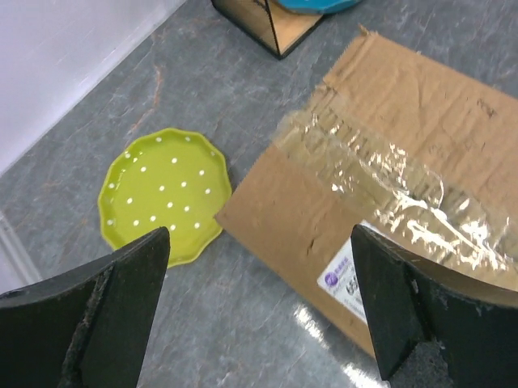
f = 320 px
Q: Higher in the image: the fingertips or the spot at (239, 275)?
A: The fingertips.
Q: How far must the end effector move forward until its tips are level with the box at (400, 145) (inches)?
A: 3.2 inches.
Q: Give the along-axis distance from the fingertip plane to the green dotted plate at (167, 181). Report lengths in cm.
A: 21.9 centimeters.
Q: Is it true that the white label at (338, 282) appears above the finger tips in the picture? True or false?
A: False.
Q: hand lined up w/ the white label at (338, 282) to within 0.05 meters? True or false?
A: False.
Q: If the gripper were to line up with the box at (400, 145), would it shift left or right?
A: Right.
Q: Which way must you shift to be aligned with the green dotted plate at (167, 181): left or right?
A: Left.
